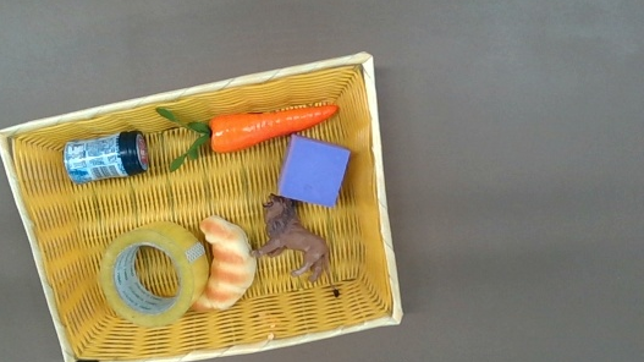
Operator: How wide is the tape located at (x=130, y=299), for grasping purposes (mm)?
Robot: Best guess: 120 mm.
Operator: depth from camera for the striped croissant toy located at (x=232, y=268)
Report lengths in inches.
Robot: It's about 21.0 in away.
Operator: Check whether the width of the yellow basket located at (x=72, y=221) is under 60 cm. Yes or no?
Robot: Yes.
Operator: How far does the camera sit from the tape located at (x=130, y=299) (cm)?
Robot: Looks like 53.3 cm.
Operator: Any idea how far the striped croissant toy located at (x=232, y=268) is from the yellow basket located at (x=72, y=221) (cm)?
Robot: 20.1 cm
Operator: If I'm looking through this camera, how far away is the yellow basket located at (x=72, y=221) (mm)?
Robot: The depth is 559 mm.
